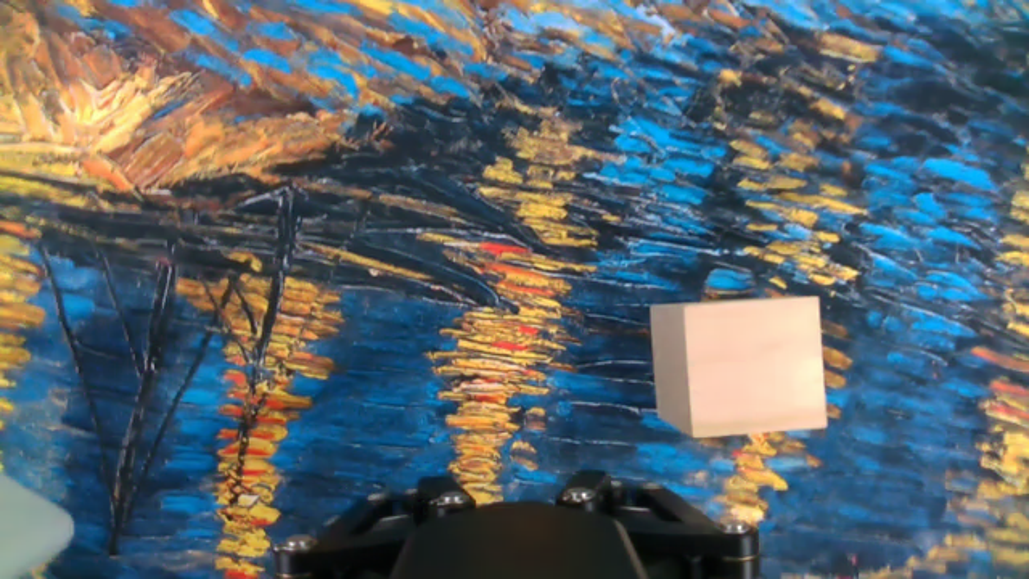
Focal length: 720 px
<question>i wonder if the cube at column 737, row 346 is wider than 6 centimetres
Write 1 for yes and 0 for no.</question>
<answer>1</answer>
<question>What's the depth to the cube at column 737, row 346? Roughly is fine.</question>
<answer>32 centimetres</answer>
